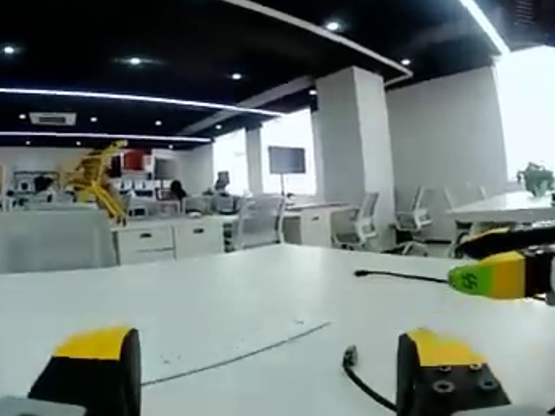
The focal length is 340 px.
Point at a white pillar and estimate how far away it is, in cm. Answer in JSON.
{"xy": [353, 121], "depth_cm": 411.8}
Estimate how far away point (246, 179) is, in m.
6.066
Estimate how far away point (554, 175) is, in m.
2.192
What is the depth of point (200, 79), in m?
4.717
